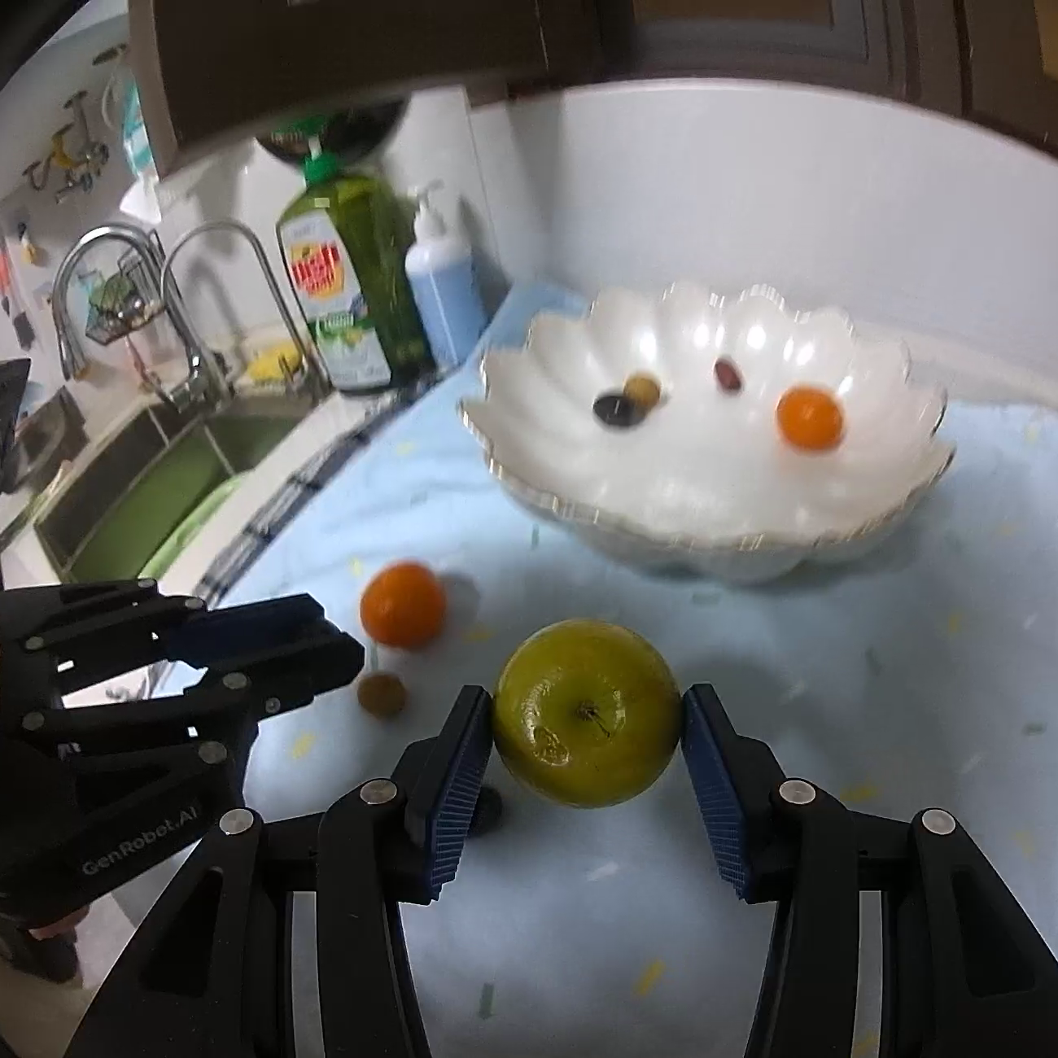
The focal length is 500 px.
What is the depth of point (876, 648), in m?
0.21
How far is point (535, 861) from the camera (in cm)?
16.9
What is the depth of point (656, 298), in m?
0.36
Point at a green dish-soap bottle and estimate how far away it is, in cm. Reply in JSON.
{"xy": [346, 233], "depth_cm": 31.2}
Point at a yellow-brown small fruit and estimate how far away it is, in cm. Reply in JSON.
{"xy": [382, 692], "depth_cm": 21.3}
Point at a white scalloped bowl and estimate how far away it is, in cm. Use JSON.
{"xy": [703, 487], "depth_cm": 28.8}
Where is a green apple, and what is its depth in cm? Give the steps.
Pixel: (586, 699)
Edge pixels: (502, 671), (671, 755)
Size in the image = √((671 - 502)² + (755 - 671)²) = 189 px
Real size ≈ 4.4 cm
Distance = focal length × real size / size in the image = 500 × 4.4 / 189 = 11.6 cm
